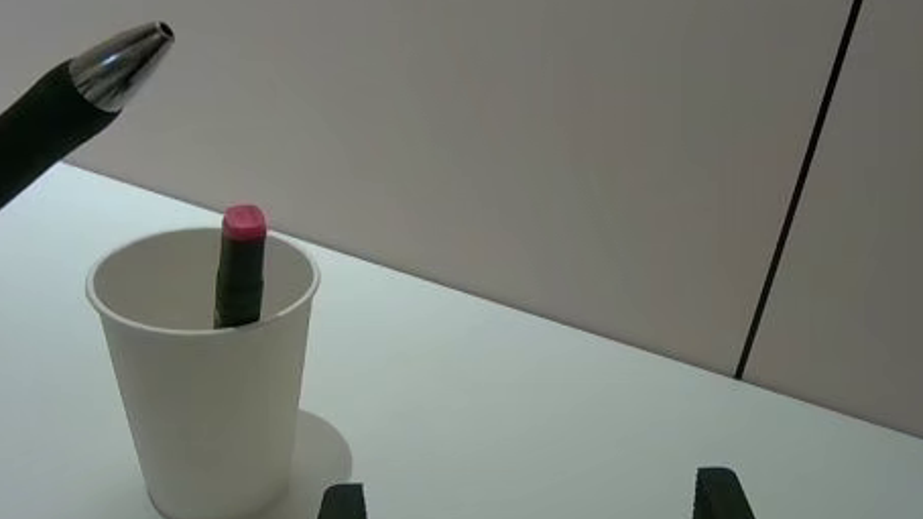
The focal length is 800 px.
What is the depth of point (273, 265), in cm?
35.8
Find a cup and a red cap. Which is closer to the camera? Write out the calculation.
Cup: at (212, 395), depth: about 30.6 cm
Red cap: at (242, 222), depth: about 26.9 cm
Depths: 26.9 < 30.6
Answer: red cap
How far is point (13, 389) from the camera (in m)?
0.417
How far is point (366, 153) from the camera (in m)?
0.537
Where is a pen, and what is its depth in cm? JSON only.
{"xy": [80, 96], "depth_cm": 12.3}
